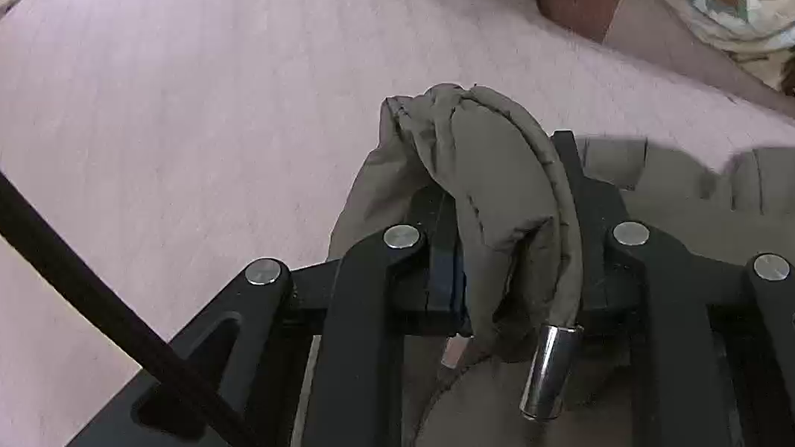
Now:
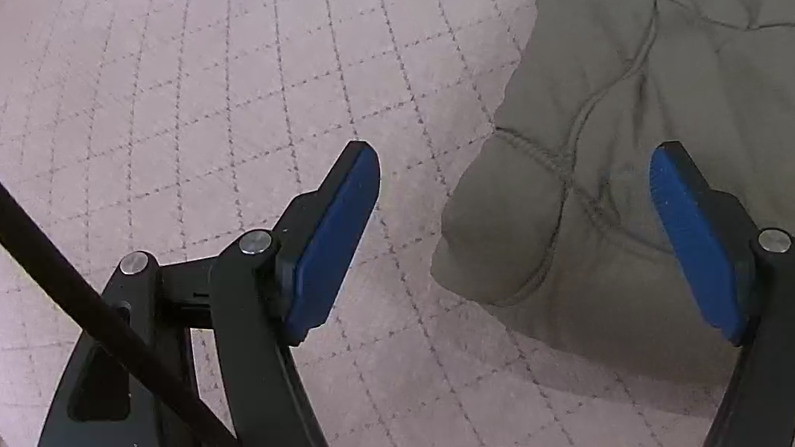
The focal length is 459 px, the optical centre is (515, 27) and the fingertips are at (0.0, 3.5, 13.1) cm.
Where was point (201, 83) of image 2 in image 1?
[139, 217]
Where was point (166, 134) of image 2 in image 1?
[113, 261]
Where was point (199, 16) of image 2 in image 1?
[135, 149]
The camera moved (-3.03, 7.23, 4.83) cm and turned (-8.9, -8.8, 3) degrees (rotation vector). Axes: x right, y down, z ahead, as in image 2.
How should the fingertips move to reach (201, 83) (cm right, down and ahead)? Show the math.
Same point in image 1: (139, 217)
Lens distortion: too large to triangulate
Estimated depth ≈ 22.2 cm
Right of the camera ≈ -18.5 cm
Down from the camera ≈ 3.3 cm
Offset = (right, down, depth) − fingertips = (-18.5, 3.3, 22.2) − (0.0, 3.5, 13.1) = (-18.5, -0.2, 9.1) cm
Would the fingertips close on that exact spot? no
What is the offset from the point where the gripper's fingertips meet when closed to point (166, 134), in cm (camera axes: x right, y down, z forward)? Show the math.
Same point in image 1: (113, 261)
Lens distortion: too large to triangulate
Estimated depth ≈ 19.7 cm
Right of the camera ≈ -19.6 cm
Down from the camera ≈ 6.0 cm
Offset = (right, down, depth) − fingertips = (-19.6, 6.0, 19.7) − (0.0, 3.5, 13.1) = (-19.6, 2.5, 6.6) cm
Would the fingertips close on that exact spot? no
